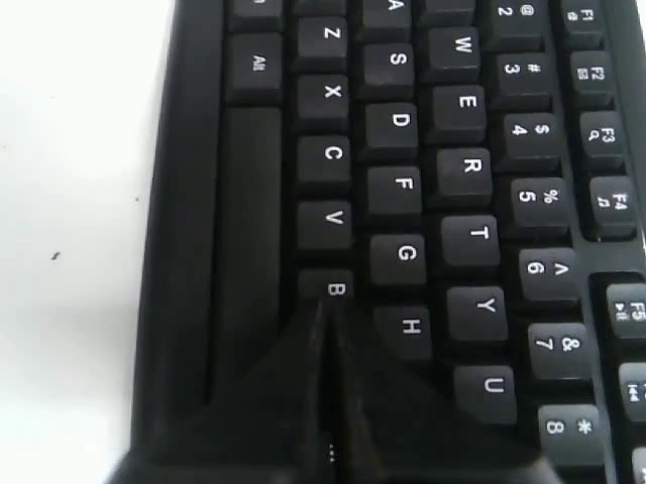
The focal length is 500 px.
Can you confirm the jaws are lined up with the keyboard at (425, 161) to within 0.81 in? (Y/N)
N

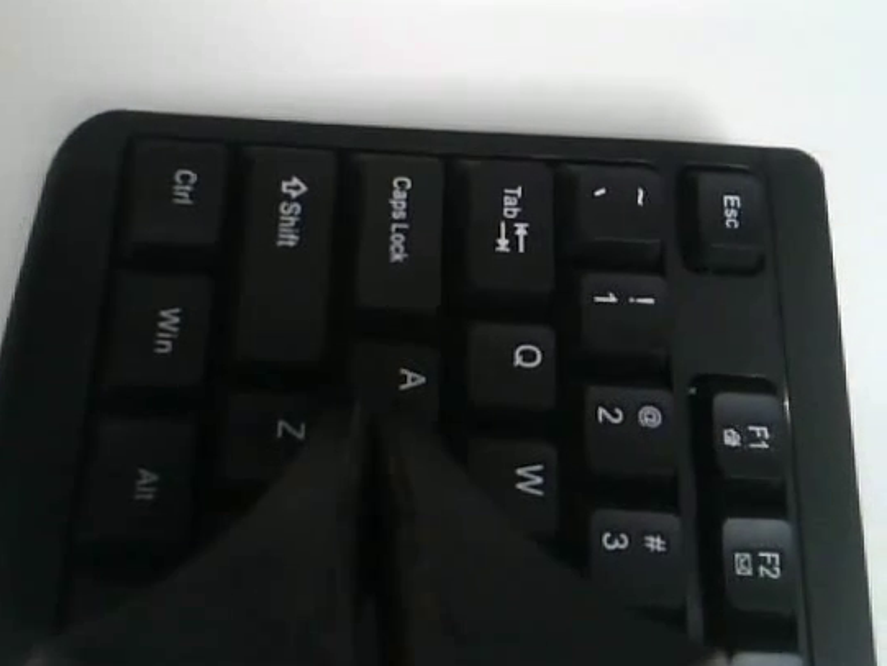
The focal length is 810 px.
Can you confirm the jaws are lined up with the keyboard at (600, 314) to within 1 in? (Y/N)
N

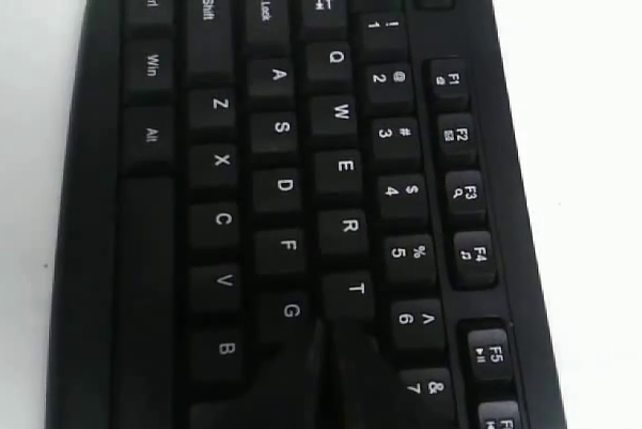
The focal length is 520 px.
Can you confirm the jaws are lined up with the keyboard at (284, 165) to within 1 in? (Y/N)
N

